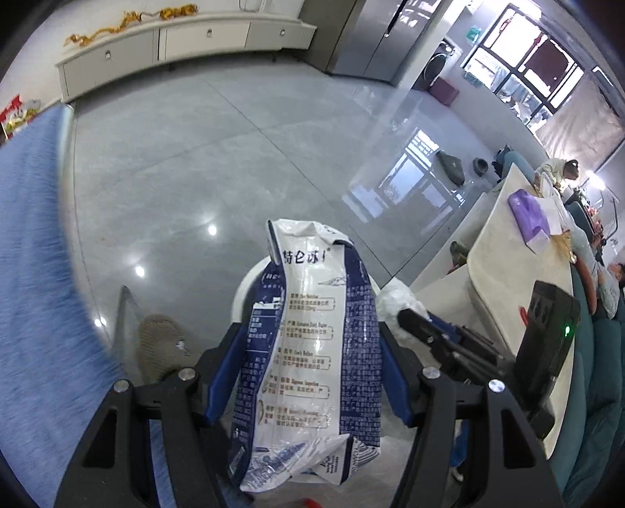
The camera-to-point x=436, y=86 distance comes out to 2.24 m.
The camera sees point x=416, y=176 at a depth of 1.08 m.
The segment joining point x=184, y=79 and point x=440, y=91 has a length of 3.09 m.
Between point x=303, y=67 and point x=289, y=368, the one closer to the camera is point x=289, y=368.
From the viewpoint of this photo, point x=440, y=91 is 2.26 m away.
